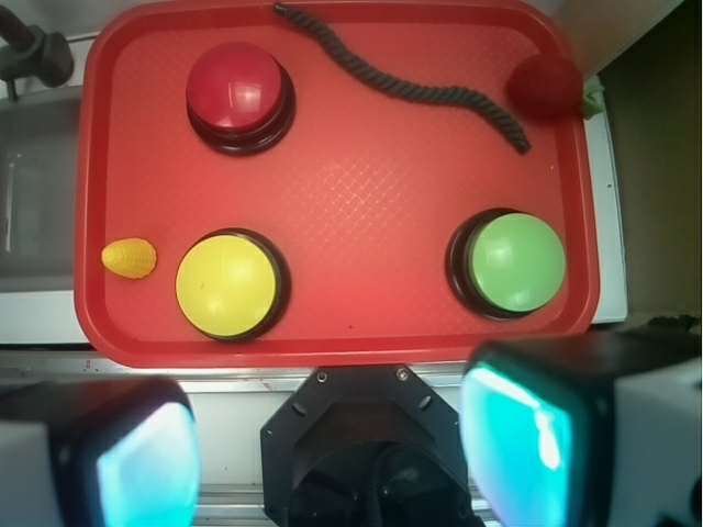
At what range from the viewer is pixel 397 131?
292mm

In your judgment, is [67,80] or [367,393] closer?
[367,393]

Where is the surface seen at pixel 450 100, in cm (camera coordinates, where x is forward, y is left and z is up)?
(28.8, -9.5, 13.7)

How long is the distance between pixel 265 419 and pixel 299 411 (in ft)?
0.126

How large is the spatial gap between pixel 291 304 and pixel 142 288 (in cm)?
11.9

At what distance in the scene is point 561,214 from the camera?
0.960ft

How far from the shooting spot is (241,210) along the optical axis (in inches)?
11.22

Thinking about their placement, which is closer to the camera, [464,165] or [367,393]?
[367,393]

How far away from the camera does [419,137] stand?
0.292 meters

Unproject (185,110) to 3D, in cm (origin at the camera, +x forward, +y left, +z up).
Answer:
(28.8, 12.1, 12.9)

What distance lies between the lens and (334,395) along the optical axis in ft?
0.855

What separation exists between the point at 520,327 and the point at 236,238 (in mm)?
229

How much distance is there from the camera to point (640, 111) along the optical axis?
0.872 feet

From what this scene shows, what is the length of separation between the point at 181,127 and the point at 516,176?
0.277 m

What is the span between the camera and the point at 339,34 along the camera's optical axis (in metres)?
0.295

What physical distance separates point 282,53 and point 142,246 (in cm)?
19.3

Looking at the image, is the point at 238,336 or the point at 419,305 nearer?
the point at 238,336

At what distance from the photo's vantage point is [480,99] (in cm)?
28.8

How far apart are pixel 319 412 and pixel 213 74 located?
9.97 inches

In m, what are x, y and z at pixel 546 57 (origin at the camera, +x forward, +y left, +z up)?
(0.268, -0.167, 0.166)

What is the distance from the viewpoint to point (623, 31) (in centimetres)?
23.5
